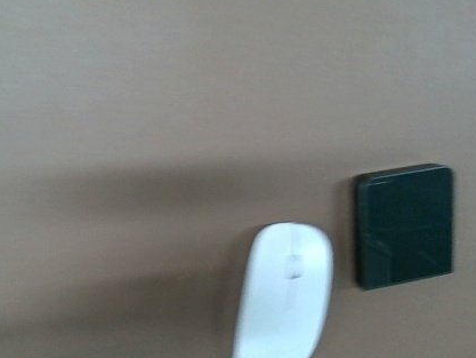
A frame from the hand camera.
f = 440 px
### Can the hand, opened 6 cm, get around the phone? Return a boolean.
false

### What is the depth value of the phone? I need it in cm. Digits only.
32.1

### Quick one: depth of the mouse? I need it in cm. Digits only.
31.7

